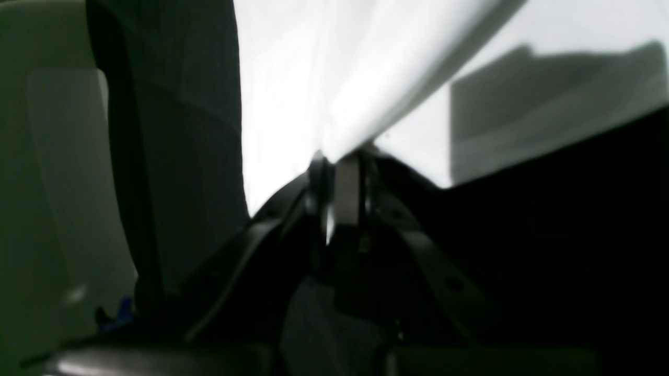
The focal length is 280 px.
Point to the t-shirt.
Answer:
(324, 78)

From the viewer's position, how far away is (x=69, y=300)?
56.2 centimetres
